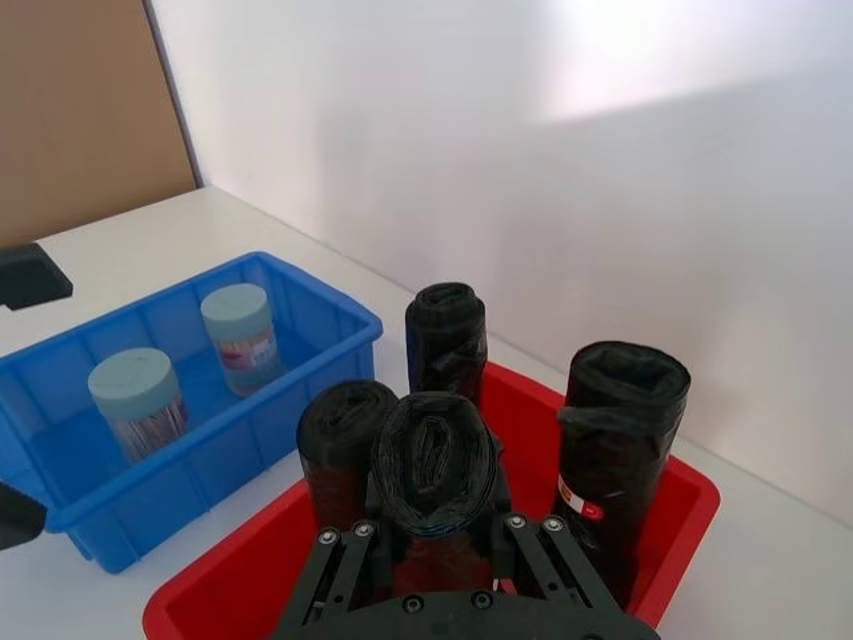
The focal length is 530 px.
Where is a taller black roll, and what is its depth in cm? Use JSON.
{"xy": [627, 396], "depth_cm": 20.5}
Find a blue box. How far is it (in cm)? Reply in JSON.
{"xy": [116, 507], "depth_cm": 29.1}
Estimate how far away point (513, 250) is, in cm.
43.1
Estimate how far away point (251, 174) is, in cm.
68.9
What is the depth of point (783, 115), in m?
0.263
